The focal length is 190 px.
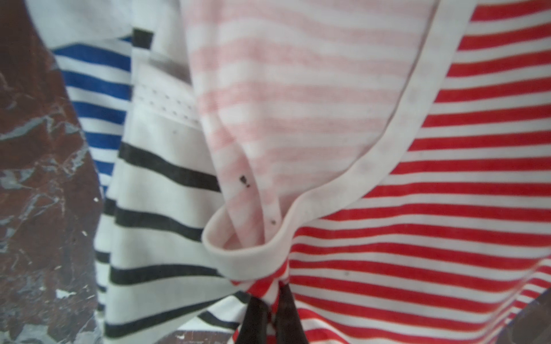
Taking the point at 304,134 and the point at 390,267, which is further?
the point at 390,267

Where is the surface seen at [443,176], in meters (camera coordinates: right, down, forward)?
(0.074, 0.001, 0.082)

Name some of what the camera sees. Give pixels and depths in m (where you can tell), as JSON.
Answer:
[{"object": "white binding", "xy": [248, 264]}, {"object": "red-striped cloth", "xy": [417, 208], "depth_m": 0.085}]

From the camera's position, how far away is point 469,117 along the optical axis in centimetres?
7.7

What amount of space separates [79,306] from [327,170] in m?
0.150

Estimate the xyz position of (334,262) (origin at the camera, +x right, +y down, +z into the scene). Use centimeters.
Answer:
(3.0, 3.8, 8.9)

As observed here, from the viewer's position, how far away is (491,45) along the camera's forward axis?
70mm

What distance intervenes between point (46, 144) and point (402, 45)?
0.510ft

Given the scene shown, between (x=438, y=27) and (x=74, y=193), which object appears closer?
(x=438, y=27)

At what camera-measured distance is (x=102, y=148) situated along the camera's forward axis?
67 millimetres

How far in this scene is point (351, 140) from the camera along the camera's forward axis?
0.073 m

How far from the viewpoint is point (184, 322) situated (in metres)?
0.078

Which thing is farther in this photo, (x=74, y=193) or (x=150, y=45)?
(x=74, y=193)

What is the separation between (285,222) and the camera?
0.227 feet

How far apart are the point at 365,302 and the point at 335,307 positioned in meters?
0.015

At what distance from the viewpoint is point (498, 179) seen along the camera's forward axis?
82 mm

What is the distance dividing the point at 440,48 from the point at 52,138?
16.6 centimetres

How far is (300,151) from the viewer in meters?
0.069
